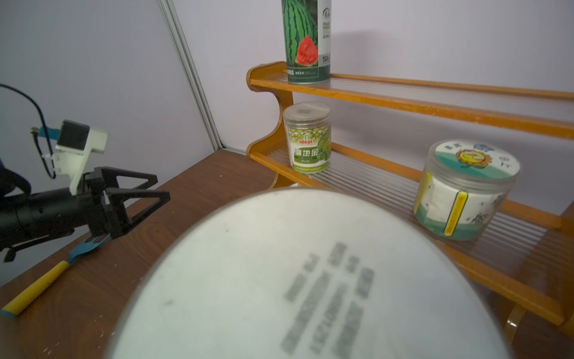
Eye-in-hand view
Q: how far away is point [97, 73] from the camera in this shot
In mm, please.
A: 525 millimeters.
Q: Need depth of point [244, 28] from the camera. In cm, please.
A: 54 centimeters.
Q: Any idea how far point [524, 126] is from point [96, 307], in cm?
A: 68 centimeters.
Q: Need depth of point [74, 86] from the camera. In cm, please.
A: 50 centimeters.
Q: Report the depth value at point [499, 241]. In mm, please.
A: 238 millimeters.
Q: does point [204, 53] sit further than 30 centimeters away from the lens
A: Yes.
